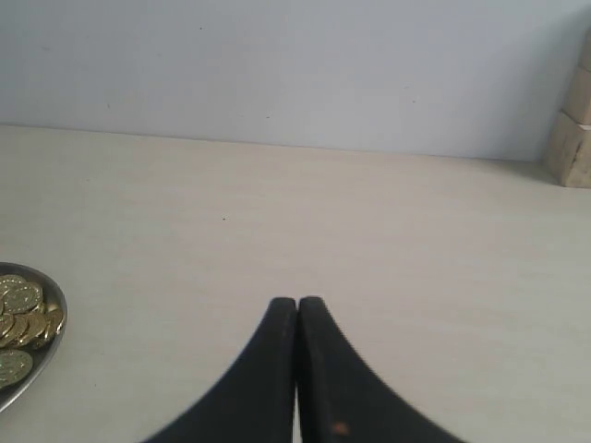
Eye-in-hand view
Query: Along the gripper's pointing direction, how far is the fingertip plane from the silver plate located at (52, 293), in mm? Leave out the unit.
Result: 231
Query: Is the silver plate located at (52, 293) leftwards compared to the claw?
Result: Yes.
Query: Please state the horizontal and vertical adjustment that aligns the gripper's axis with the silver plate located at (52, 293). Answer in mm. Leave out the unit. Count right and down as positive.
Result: (-198, 127)
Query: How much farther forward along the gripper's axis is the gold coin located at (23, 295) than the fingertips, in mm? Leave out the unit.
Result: 226
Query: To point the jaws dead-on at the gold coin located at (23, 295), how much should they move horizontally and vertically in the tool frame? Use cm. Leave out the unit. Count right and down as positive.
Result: (-21.9, 12.7)
